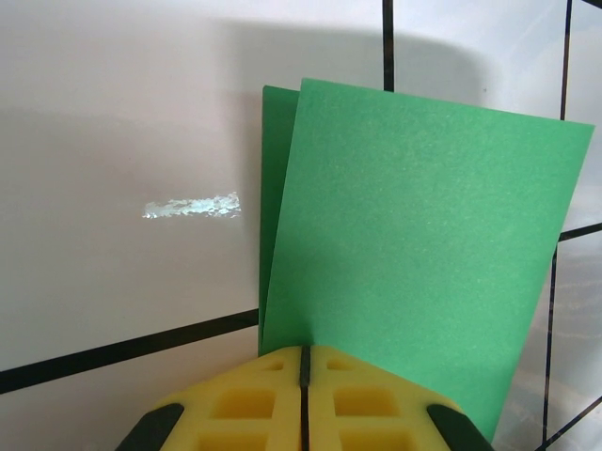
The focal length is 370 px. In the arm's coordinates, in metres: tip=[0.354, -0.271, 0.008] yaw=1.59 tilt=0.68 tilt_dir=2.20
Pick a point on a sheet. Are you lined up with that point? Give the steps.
Sheet: at (414, 244)
Spot straight below the gripper: (300, 360)
Error right in the image ≈ 0.022 m
Error up in the image ≈ 0.031 m
Image right, in the arm's axes = (cos(yaw), sin(yaw)) = (cos(1.59), sin(1.59)) = (-0.019, 1.000)
Image up, in the arm's axes = (-sin(yaw), cos(yaw)) = (-1.000, -0.019)
Move = error right × image right + error up × image up = 0.022 × (-0.019, 1.000) + 0.031 × (-1.000, -0.019) = (-0.031, 0.021) m
New position = tip + move = (0.354, -0.271) + (-0.031, 0.021) = (0.323, -0.250) m
Distance to move = √((-0.031)² + 0.021²) = 0.037 m
Lined up (within 0.02 m)? 0.037 ≥ 0.02, so no
